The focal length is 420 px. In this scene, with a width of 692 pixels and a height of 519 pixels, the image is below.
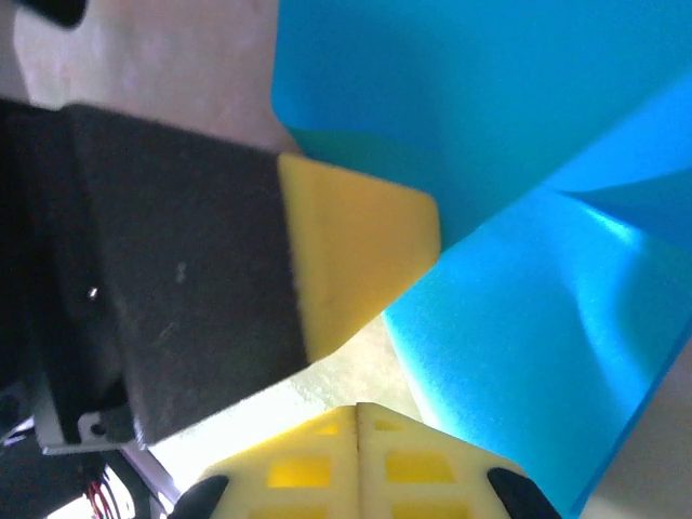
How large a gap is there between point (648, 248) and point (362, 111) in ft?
0.220

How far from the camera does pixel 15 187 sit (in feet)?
0.231

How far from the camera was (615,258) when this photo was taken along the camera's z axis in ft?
0.244

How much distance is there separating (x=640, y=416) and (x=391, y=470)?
0.157 ft

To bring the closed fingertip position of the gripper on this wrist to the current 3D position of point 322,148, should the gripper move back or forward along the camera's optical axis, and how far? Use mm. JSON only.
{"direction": "forward", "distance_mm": 21}

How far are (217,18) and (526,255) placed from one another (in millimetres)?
116

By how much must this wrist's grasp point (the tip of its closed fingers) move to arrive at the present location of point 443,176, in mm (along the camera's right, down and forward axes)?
(19, -55, 0)

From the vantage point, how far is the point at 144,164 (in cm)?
6.2

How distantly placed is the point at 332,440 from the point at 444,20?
0.278ft

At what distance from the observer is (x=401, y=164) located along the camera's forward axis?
0.326 feet

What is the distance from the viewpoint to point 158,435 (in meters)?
0.071

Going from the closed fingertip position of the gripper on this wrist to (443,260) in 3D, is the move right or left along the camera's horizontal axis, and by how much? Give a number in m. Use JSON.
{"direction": "right", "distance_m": 0.020}

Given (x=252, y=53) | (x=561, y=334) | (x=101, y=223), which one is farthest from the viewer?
(x=252, y=53)

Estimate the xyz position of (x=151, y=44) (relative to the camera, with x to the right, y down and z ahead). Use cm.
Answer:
(-7.5, -8.2, 15.8)

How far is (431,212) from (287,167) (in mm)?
37

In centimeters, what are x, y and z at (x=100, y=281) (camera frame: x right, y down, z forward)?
(-3.9, 0.3, 6.6)

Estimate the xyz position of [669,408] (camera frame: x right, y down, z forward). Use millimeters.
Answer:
(57, 26, 74)

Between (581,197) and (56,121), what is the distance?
90 millimetres

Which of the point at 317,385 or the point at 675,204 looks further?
the point at 317,385

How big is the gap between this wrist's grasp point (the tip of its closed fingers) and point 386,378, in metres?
0.026

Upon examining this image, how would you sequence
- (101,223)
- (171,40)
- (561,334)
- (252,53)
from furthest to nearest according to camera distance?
1. (171,40)
2. (252,53)
3. (561,334)
4. (101,223)

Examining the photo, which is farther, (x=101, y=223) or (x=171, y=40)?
(x=171, y=40)

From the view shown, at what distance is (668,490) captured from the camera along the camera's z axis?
77 mm

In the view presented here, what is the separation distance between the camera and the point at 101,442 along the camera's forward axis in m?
0.077

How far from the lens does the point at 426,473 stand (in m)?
0.073

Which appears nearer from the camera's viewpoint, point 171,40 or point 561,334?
point 561,334

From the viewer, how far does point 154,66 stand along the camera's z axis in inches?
6.32
